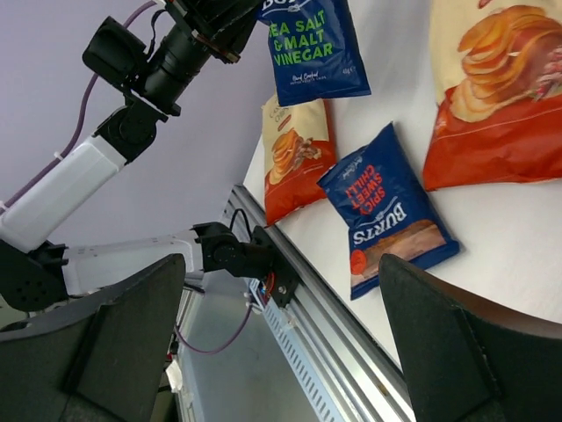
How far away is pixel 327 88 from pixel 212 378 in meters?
0.677

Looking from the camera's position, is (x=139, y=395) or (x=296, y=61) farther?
(x=296, y=61)

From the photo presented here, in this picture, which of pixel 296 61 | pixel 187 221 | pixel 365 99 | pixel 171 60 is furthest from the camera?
pixel 187 221

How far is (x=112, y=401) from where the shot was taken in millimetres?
87

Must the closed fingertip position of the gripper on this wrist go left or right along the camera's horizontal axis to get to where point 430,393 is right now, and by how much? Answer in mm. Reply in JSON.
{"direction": "right", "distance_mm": 44}

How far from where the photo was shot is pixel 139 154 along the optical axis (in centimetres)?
47.4

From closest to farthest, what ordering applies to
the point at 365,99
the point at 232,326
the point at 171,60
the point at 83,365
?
the point at 83,365, the point at 171,60, the point at 365,99, the point at 232,326

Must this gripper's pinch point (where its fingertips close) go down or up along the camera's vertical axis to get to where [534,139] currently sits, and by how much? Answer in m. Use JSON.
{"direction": "up", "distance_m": 0.080}

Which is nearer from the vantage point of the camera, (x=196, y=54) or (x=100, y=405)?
(x=100, y=405)

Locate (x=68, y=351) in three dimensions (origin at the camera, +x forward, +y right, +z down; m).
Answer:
(0.069, -0.044, 0.028)

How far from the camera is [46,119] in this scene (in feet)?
2.208

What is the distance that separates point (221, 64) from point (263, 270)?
463mm

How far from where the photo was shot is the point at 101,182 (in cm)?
46.3

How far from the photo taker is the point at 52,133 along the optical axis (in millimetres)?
687

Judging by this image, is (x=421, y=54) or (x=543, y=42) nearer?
(x=543, y=42)

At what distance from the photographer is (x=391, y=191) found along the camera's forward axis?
1.312ft

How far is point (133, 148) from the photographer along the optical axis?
1.532ft

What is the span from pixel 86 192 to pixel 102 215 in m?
0.373

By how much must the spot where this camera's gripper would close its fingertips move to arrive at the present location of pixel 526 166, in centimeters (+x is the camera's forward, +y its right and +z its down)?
(13.2, 20.2, -5.9)

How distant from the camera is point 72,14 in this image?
0.621 m

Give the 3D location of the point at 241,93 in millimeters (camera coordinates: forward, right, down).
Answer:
(800, -101, -282)

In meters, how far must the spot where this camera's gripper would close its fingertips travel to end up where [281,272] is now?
0.459

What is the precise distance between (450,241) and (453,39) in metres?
0.202

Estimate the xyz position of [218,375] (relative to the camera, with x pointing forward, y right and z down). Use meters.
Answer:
(0.753, -0.146, 0.354)

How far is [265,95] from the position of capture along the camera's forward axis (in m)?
0.825

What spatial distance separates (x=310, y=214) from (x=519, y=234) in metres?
0.323

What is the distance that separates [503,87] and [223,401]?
72.1cm
